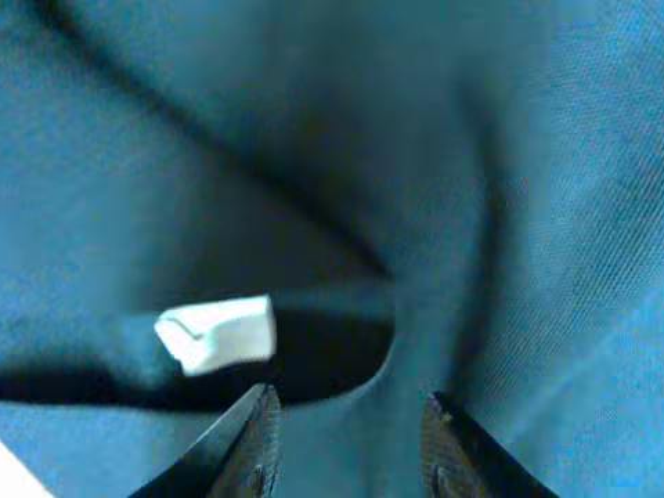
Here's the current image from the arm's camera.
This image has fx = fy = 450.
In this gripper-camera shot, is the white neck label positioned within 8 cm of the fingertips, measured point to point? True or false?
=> true
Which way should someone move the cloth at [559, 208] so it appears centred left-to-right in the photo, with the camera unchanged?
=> left
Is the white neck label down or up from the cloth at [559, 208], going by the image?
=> down
